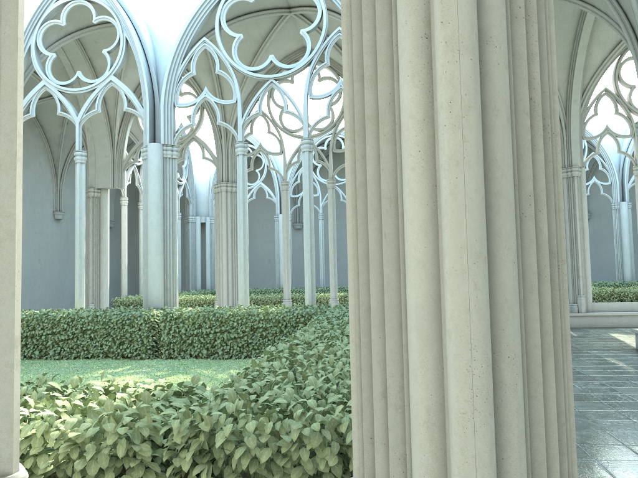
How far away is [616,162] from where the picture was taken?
890 inches

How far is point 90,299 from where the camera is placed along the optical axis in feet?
50.6

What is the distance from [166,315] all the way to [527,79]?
883 centimetres

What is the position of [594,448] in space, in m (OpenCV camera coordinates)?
(2.26, 1.73, 4.55)

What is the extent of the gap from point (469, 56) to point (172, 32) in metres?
11.5

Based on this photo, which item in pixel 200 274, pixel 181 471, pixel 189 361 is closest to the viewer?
pixel 181 471

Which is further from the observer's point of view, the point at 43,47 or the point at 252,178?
the point at 252,178

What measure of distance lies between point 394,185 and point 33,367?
29.3 ft

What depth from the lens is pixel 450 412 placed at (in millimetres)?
1538

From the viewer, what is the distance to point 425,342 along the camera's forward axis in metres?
1.61

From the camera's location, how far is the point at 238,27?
539 inches

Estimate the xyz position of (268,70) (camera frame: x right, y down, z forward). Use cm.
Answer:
(-142, -470, 1542)

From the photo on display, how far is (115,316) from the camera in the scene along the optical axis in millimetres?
9624

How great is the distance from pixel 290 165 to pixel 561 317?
13.9 m

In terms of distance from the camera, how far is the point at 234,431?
2321 mm

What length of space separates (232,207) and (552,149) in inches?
548

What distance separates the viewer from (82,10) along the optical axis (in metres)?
12.3

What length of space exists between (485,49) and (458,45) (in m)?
0.13

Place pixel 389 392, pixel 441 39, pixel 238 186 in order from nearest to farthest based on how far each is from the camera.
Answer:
pixel 441 39 < pixel 389 392 < pixel 238 186

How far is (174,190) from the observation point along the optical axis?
35.4 feet

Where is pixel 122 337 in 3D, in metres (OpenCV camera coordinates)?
(-3.44, 1.71, 9.66)

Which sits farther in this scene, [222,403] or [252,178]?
[252,178]

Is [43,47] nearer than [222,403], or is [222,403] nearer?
[222,403]
